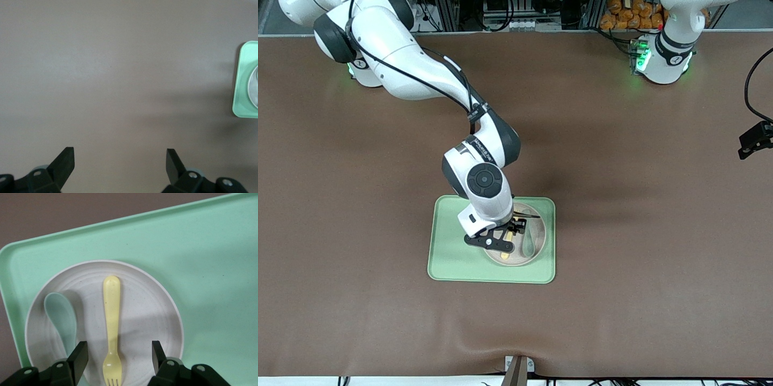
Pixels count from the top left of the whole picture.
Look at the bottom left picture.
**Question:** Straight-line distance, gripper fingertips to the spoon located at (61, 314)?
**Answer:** Around 90 millimeters to the spoon located at (61, 314).

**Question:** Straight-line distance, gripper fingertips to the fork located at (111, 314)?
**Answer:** Around 50 millimeters to the fork located at (111, 314).

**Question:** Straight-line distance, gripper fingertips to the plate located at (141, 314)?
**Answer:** Around 59 millimeters to the plate located at (141, 314).

